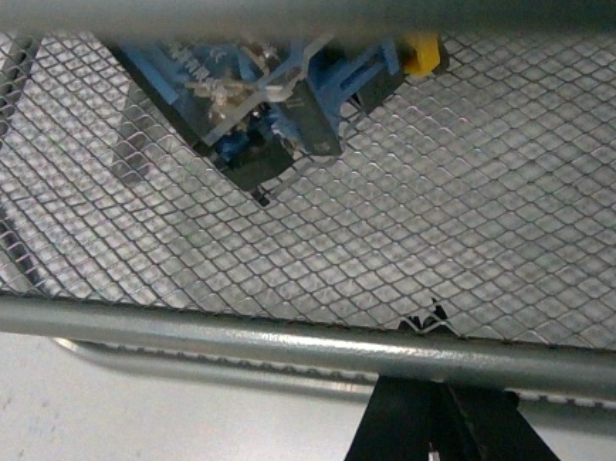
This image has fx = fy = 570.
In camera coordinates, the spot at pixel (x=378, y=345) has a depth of 86 mm.
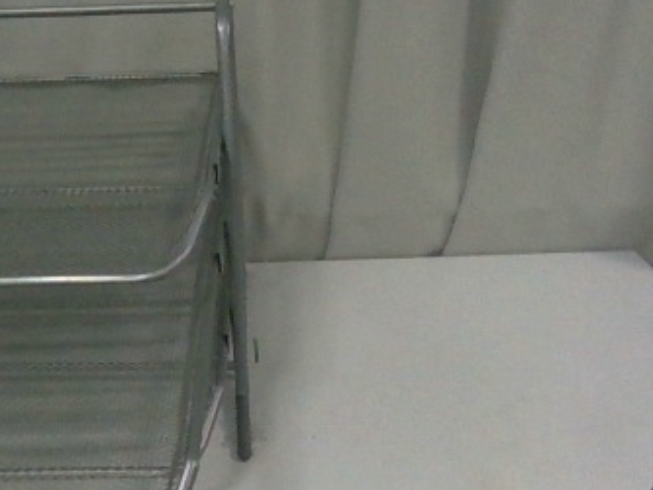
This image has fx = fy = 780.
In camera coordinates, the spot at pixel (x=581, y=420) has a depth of 556 mm.
